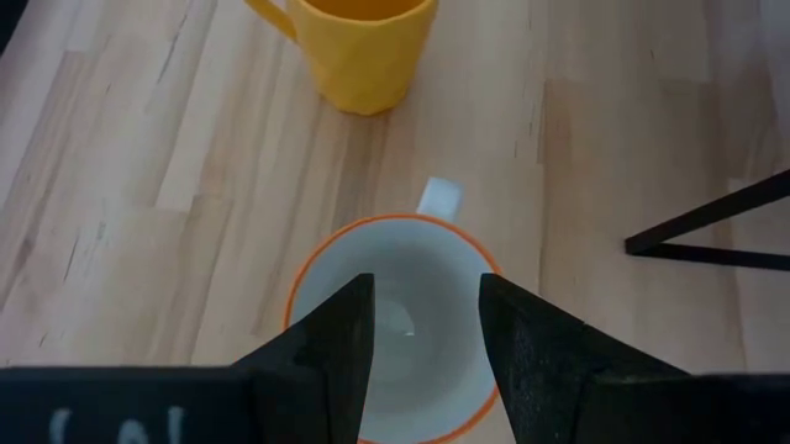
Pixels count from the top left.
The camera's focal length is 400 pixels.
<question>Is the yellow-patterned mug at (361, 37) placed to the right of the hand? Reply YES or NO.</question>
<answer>NO</answer>
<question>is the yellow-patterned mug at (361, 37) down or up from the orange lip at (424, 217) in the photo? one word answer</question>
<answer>up</answer>
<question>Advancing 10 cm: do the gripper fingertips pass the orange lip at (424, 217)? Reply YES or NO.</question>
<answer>YES</answer>
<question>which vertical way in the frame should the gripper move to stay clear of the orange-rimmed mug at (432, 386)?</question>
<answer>up</answer>
